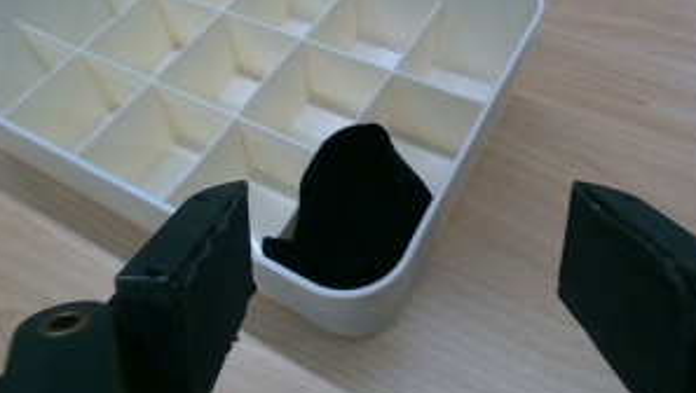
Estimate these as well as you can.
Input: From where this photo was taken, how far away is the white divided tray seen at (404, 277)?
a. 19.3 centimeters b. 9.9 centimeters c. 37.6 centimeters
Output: a
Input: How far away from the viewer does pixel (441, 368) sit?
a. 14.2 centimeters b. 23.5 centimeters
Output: b
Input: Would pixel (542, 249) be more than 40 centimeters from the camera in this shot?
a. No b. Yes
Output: a
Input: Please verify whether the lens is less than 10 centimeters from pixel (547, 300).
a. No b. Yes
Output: a
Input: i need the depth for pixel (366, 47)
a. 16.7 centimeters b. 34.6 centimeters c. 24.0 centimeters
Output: b
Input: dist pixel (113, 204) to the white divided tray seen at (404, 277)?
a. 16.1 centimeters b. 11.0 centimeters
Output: a
